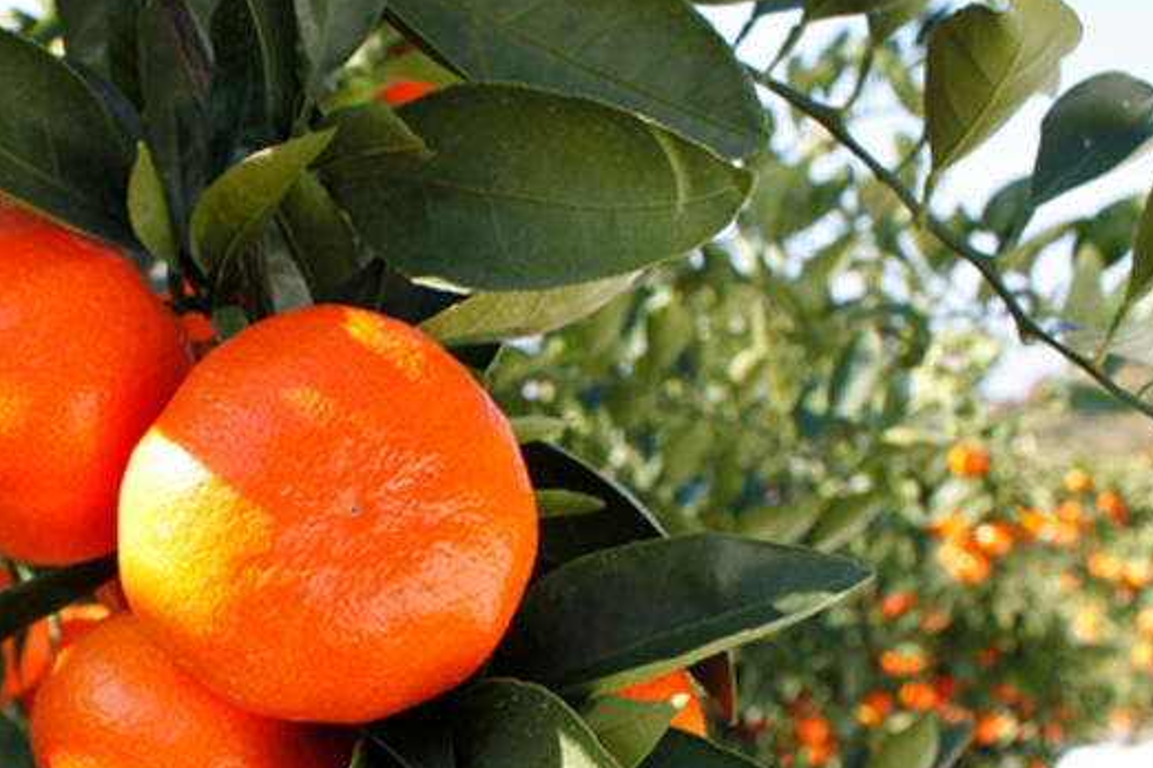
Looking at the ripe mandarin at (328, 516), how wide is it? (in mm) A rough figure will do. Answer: 70 mm
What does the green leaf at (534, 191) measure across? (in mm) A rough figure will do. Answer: 34 mm
